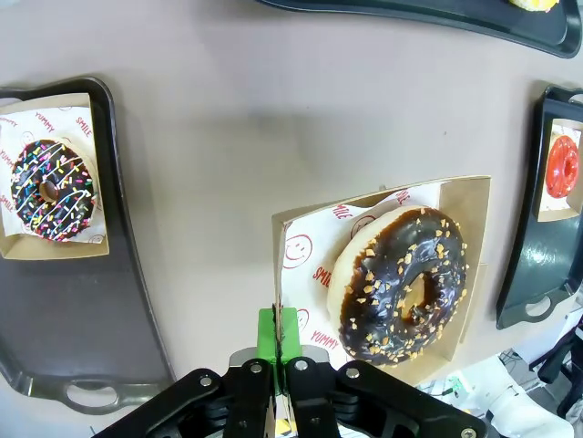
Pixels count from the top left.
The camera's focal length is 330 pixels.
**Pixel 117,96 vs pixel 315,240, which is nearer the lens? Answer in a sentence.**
That's pixel 315,240.

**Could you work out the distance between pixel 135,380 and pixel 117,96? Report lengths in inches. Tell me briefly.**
Somewhere around 13.6 inches.

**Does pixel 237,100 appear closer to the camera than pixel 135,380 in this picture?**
yep

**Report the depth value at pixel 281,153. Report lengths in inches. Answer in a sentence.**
I'd say 12.2 inches.

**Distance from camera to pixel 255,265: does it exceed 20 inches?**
nope

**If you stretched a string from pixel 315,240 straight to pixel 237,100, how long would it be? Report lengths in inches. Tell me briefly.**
Best guess: 7.4 inches.

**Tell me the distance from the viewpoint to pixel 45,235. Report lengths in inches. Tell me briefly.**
Around 9.6 inches.

